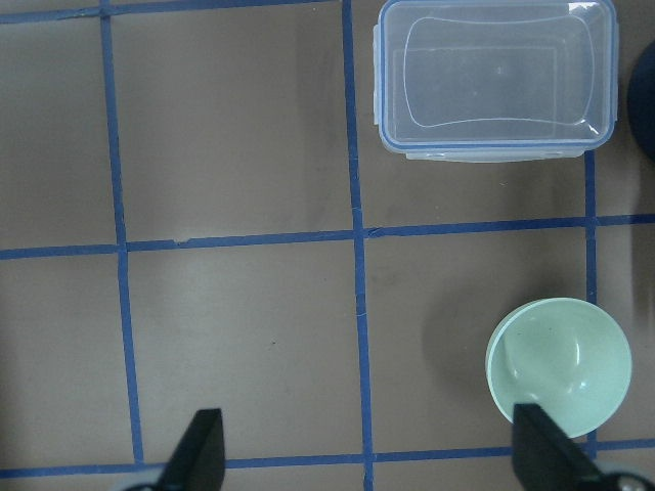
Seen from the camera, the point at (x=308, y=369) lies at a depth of 49.5 centimeters.
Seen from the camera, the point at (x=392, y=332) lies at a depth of 49.2 centimeters.
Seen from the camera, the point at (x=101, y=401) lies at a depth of 49.9 centimeters.
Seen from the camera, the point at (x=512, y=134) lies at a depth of 41.5 centimeters.
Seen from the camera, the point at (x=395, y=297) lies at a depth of 48.9 centimeters.
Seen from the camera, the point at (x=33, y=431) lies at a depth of 50.2 centimeters.
